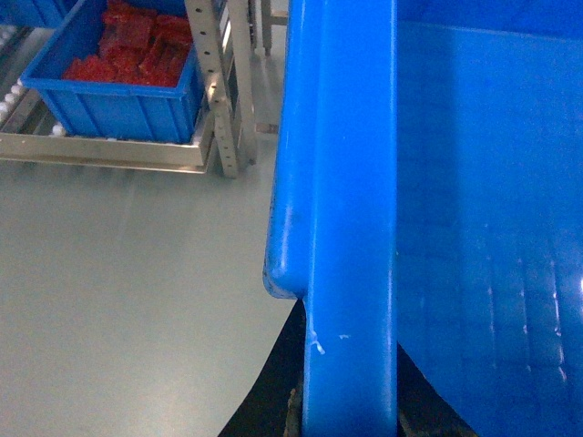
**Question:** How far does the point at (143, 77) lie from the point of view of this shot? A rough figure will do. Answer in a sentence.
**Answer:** It's about 100 cm away.

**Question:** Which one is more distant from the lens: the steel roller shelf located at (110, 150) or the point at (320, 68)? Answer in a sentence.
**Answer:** The steel roller shelf located at (110, 150) is farther.

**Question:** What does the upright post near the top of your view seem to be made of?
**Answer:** Metal, probably steel

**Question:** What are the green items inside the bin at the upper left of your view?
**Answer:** They're red, not green.

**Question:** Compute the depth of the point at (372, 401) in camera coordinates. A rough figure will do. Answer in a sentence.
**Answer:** I'd say 6 cm.

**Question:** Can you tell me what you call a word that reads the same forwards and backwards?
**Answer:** A palindrome

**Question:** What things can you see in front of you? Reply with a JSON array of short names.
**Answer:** ["blue bin", "red items", "metal frame", "large smooth blue object", "grey floor", "black gripper tips"]

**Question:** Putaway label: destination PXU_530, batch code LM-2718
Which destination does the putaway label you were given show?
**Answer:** The putaway label shows the destination PXU_530.

